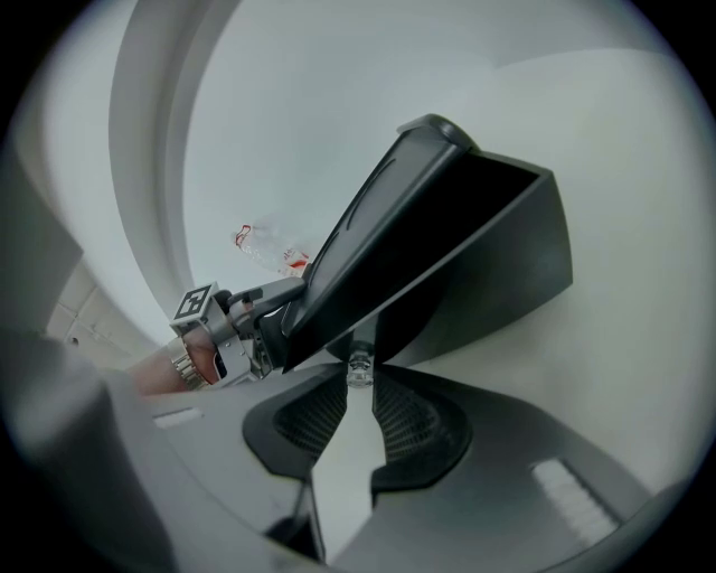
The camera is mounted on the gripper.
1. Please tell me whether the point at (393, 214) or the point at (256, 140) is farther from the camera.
The point at (256, 140) is further.
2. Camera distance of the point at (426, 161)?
It's 80 mm away.
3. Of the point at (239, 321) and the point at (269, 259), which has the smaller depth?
The closer one is the point at (239, 321).
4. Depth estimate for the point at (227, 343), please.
Estimated at 157 mm.
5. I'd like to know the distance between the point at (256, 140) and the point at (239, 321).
I'd say 396 mm.
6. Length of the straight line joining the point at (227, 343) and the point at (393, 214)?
I'd say 209 mm.
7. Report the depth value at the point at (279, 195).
384 mm.
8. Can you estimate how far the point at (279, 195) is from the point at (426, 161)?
421 mm or so.
